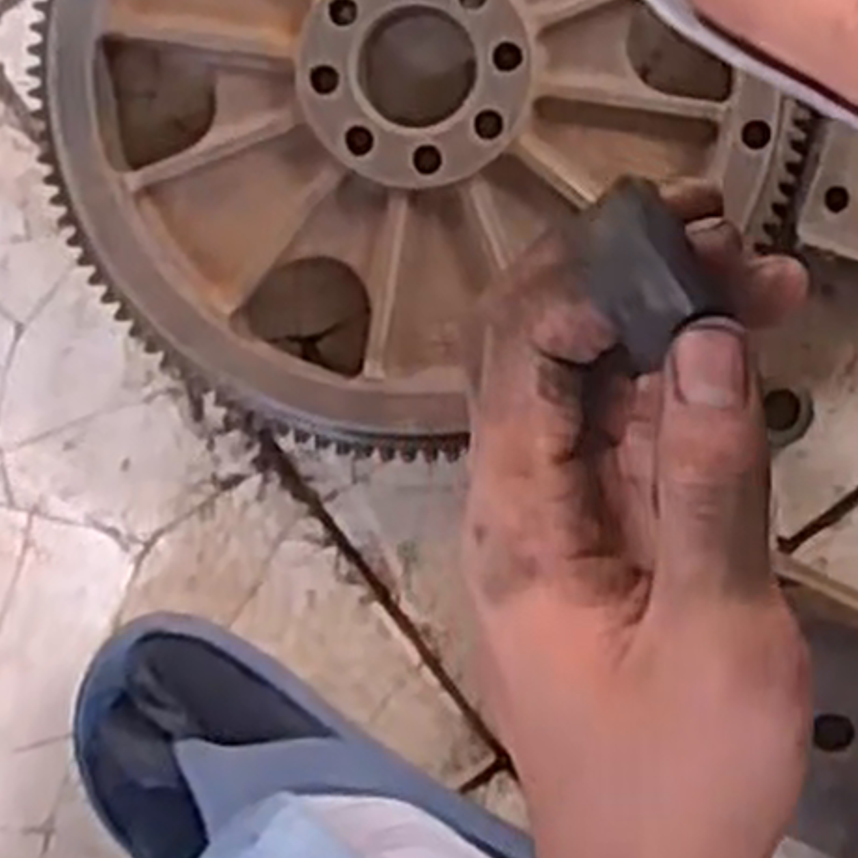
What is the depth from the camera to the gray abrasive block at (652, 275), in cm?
26.4
